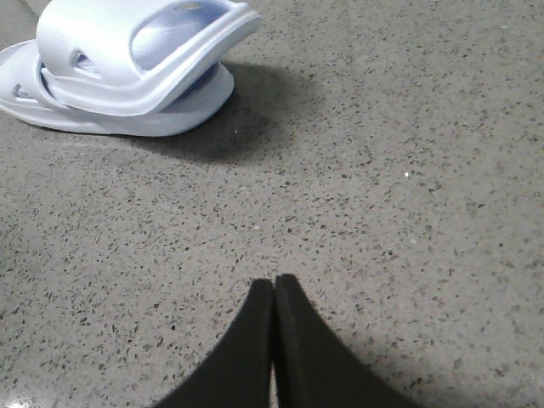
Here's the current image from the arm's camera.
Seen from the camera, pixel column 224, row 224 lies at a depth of 22.8 cm.
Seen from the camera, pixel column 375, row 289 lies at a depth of 17.9 cm.
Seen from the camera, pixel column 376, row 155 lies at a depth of 22.9 cm.
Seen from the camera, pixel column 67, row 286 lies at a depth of 23.2 cm.
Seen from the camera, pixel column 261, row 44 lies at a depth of 34.3 cm.
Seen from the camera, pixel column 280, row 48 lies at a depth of 33.0 cm.
